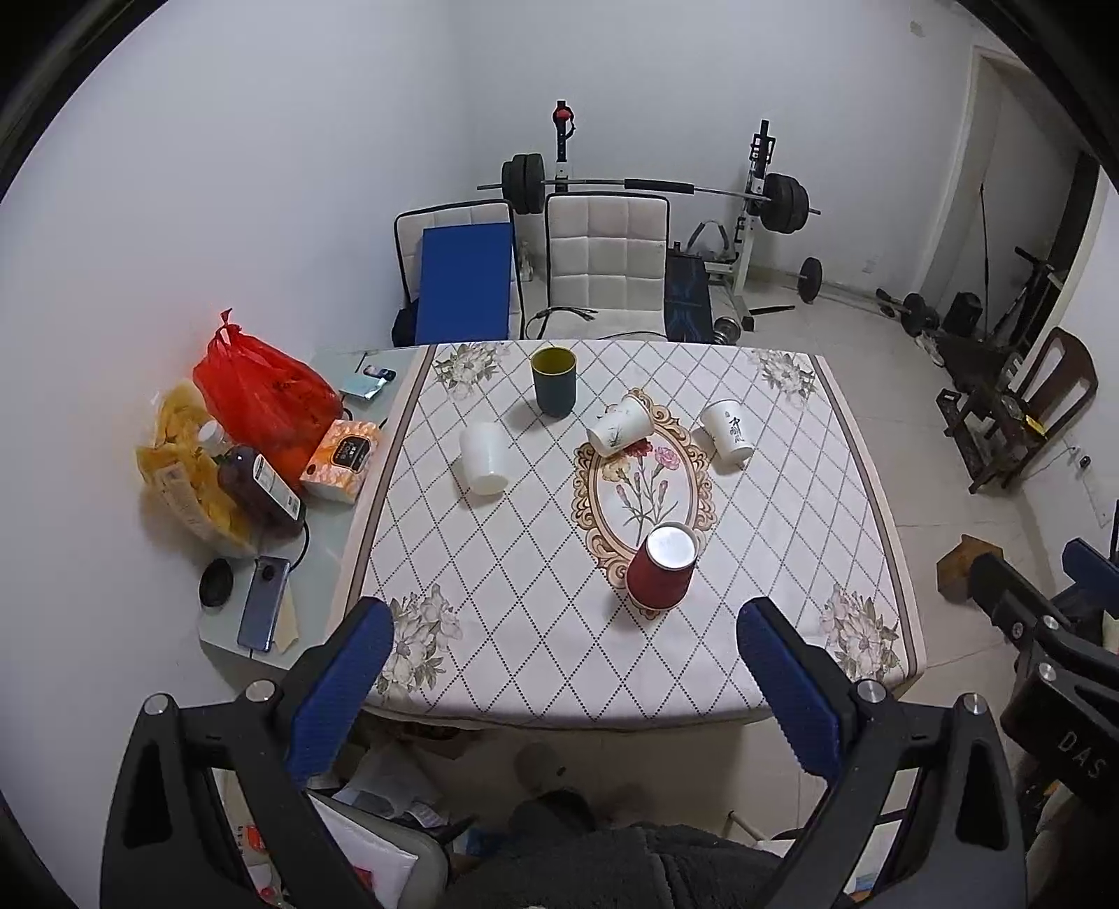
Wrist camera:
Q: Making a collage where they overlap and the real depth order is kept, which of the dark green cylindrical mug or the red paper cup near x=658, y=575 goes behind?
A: the dark green cylindrical mug
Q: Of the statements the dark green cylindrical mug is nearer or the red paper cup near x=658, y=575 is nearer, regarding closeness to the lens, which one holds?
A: the red paper cup is nearer
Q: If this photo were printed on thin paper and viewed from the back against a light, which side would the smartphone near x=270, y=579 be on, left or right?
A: right
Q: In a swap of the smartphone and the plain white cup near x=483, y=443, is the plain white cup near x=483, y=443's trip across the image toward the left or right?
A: left
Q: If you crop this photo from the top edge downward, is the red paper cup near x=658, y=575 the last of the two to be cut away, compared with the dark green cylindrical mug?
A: yes
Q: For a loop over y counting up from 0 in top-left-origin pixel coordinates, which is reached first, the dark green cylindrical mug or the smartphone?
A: the dark green cylindrical mug
